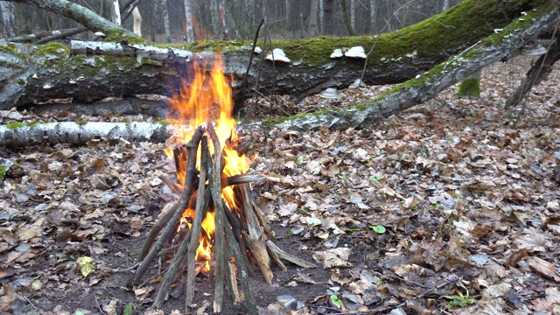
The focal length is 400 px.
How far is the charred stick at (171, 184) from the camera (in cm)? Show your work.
Endpoints: (161, 174), (180, 195)
Physical span ~ 23.9 cm
Span in pixels = sqrt((180 - 161)**2 + (195 - 174)**2) = 28 px
Distance from the camera = focal length * physical span / span in pixels = 400 * 23.9 / 28 = 341.4 cm
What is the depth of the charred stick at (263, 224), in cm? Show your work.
Endpoints: (252, 202), (275, 242)
Physical span ~ 39.1 cm
Span in pixels = sqrt((275 - 252)**2 + (242 - 202)**2) = 46 px
Distance from the camera = focal length * physical span / span in pixels = 400 * 39.1 / 46 = 340.0 cm
